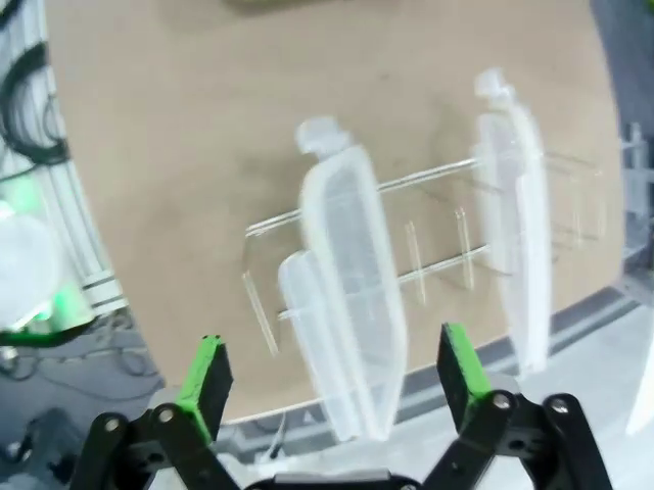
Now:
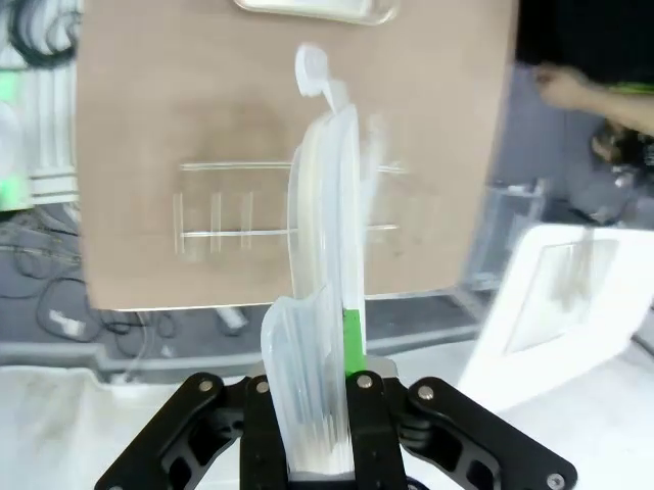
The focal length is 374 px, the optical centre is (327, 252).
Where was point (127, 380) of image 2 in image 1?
[272, 456]
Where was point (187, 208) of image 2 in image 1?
[270, 283]
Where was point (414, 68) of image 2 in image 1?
[498, 12]
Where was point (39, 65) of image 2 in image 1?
[46, 162]
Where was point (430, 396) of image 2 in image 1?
on the gripper
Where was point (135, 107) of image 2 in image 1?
[157, 172]
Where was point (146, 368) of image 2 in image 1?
[290, 439]
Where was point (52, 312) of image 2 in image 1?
hidden
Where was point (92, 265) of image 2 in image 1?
[171, 381]
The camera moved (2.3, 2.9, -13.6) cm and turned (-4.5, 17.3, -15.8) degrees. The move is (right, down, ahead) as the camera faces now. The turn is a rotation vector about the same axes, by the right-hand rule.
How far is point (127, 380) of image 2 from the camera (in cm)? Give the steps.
Same point in image 1: (272, 456)
Lens distortion: too large to triangulate
Depth by eye ≈ 141.2 cm
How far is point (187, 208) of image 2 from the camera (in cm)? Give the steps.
Same point in image 1: (270, 283)
Lens distortion: too large to triangulate
Depth by eye ≈ 44.3 cm
